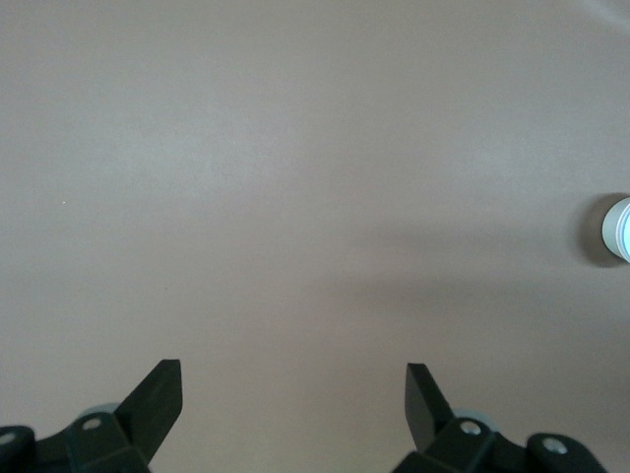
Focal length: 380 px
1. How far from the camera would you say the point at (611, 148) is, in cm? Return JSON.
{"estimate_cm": 59.1}
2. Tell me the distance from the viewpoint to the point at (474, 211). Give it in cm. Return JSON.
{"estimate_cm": 60.2}
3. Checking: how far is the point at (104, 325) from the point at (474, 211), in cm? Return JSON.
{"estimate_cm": 62.6}
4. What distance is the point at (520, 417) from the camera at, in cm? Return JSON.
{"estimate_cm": 64.2}
